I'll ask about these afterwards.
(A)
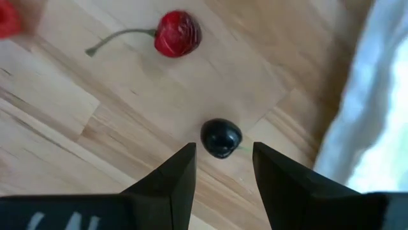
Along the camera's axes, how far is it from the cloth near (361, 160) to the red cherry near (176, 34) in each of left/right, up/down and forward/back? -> 0.107 m to the left / 0.066 m up / 0.022 m back
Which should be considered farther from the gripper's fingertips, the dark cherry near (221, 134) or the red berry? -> the red berry
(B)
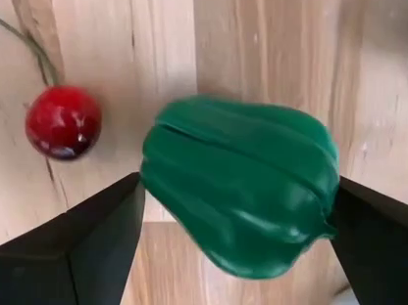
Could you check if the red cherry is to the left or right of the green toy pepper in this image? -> left
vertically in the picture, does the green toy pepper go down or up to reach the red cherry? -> up
